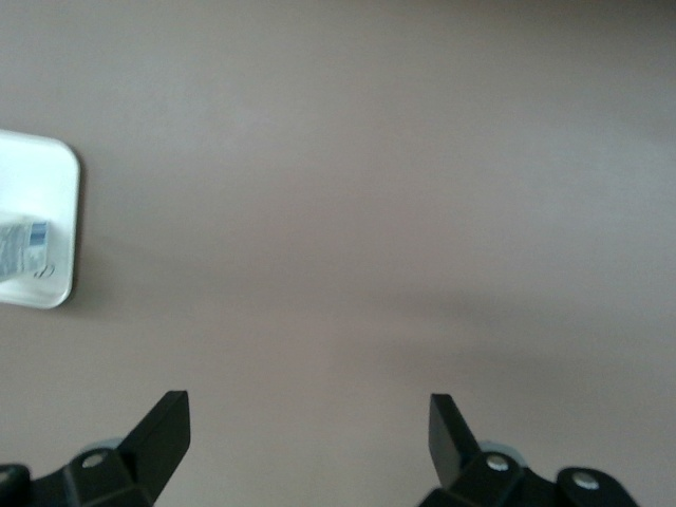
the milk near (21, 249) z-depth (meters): 0.499
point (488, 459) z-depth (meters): 0.105
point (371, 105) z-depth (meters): 0.510
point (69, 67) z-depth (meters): 0.508
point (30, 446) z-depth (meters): 0.588
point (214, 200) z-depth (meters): 0.531
